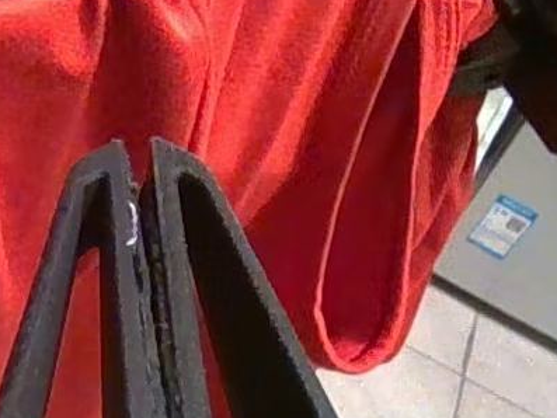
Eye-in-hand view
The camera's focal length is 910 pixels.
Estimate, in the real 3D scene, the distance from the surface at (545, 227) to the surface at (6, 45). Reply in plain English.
My estimate is 58.2 inches.
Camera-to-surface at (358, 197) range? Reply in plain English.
Roughly 13.9 inches from the viewpoint.
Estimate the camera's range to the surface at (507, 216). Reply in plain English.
Its depth is about 62.6 inches.
